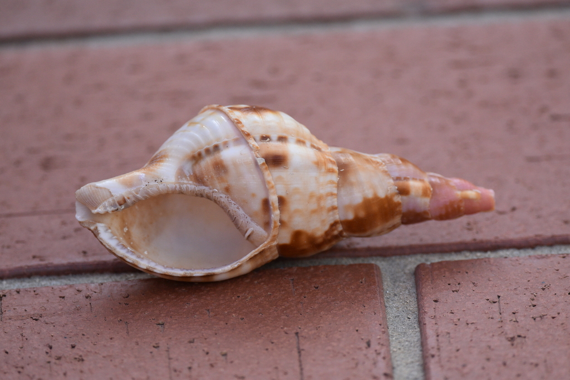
Can you estimate how far the seashell near (x=258, y=196) is from the shell lip near (x=147, y=263)?
A) 2 centimeters B) 4 centimeters
-> B
What does the seashell near (x=258, y=196) measure across?
A) 1 centimeter B) 2 centimeters C) 4 centimeters D) 8 centimeters
-> C
How long is the shell lip near (x=147, y=263), measured along its longest visible side?
A) 6 centimeters B) 3 centimeters C) 9 centimeters
-> A
How far is the seashell near (x=258, y=196) from where the picture was taken?
A) 91 centimeters B) 23 centimeters C) 46 centimeters
-> B
How long does the seashell near (x=258, y=196) measure from end to end?
A) 25 centimeters B) 109 centimeters C) 52 centimeters D) 12 centimeters
-> D
How far away from the viewer does the shell lip near (x=147, y=263) sit?
A) 24 centimeters B) 12 centimeters C) 46 centimeters D) 87 centimeters
-> A
Before I pick it up, is the shell lip near (x=147, y=263) wider than 1 centimeter?
A) No B) Yes
-> B
